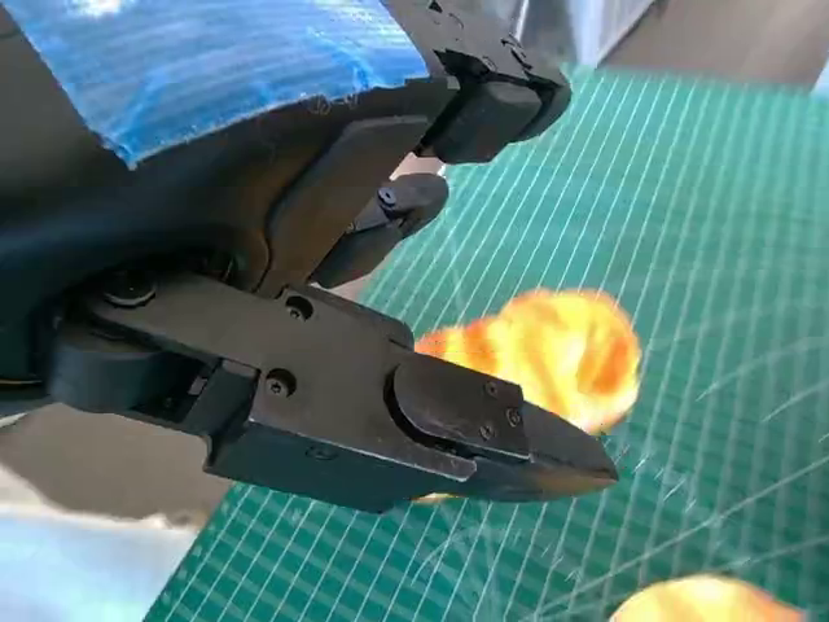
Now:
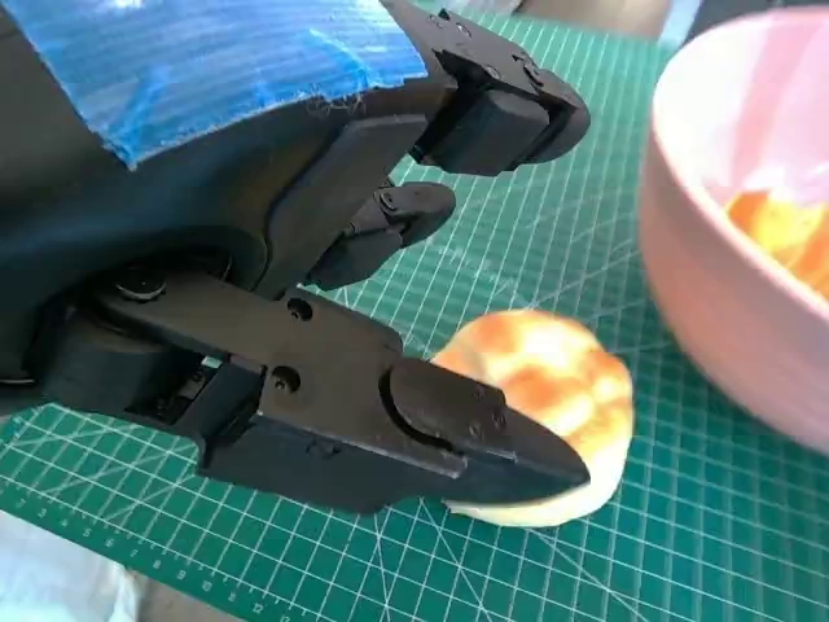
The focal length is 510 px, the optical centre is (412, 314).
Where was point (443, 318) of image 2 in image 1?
[599, 528]
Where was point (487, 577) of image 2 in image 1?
out of view
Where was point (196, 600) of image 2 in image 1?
out of view
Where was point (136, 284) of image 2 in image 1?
on the gripper
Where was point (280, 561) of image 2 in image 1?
out of view
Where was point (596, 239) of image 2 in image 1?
[800, 421]
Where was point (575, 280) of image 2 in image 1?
[773, 485]
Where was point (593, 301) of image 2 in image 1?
[801, 521]
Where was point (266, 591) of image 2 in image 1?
out of view
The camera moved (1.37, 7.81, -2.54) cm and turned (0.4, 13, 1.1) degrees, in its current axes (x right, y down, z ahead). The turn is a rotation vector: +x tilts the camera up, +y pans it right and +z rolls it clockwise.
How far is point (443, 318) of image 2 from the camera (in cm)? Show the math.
Match in image 1: (599, 528)
Lens distortion: small
With the camera's turn undone = (599, 528) rotated by (-0.4, -13, -1.1) degrees = (480, 518)
Disparity in y = 518 - 318 = 200 px
Pixels from centre = 518 - 314 = 204 px
Depth = (focal length * move down - pixels from centre * move ahead) / disparity = (510 * 7.81 - 204 * (-2.54)) / 200 = (3983.1 - (-518.16)) / 200 = 4501.26 / 200 = 22.5 cm
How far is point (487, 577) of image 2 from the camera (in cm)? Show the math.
Match in image 1: out of view, so can't triangulate
Estimated depth: about 16.4 cm
